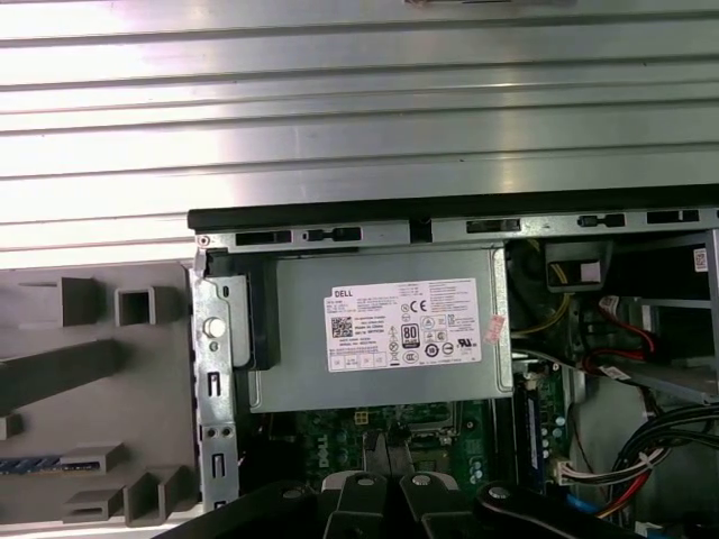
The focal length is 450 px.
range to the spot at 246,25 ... 38.9 centimeters.
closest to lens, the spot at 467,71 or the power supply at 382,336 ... The power supply at 382,336.
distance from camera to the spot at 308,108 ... 38.9 centimeters.
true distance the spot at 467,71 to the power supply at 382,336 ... 28.4 centimeters.
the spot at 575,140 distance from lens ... 39.2 centimeters.
